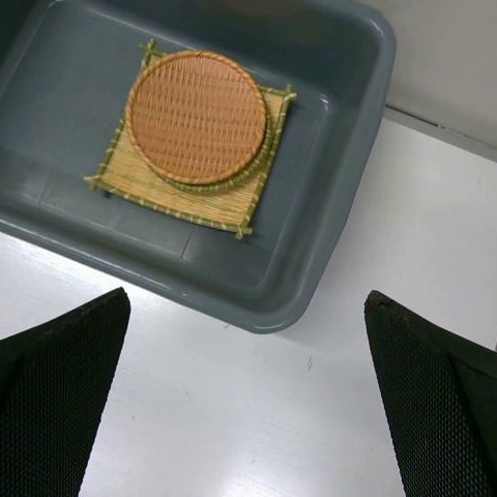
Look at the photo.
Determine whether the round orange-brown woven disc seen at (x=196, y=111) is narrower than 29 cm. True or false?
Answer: True
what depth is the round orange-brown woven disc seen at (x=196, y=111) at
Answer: Along the camera's viewing axis, the round orange-brown woven disc seen at (x=196, y=111) is 532 mm out.
